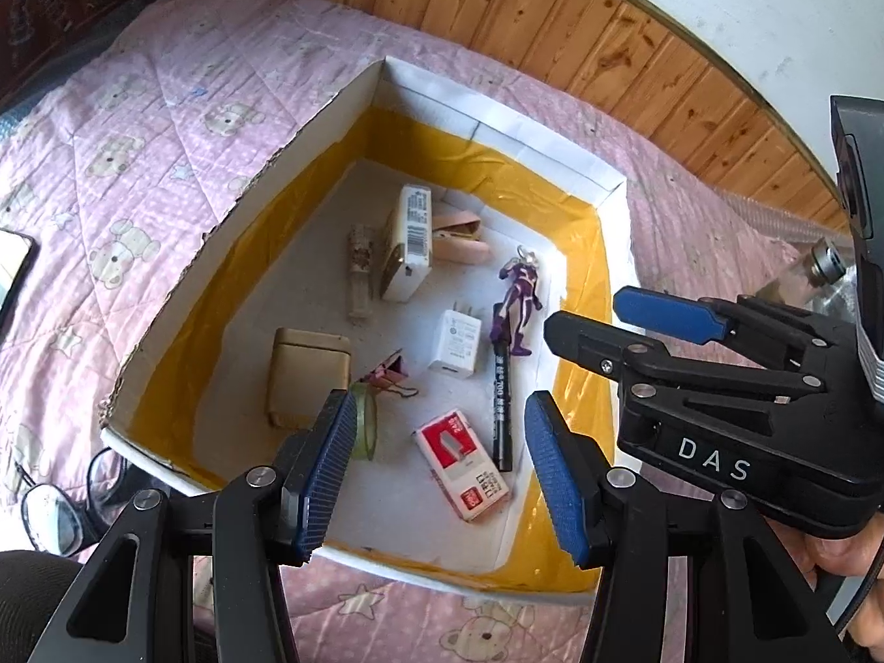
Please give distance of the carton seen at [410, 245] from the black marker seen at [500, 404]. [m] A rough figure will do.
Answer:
0.13
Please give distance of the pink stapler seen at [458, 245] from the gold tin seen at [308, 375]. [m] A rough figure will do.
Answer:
0.17
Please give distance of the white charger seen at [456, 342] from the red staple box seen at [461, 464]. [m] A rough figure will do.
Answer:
0.09
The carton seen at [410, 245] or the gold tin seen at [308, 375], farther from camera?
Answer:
carton
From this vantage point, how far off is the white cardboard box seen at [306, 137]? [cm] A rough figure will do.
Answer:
21
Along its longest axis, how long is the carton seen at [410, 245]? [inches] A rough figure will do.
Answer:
4
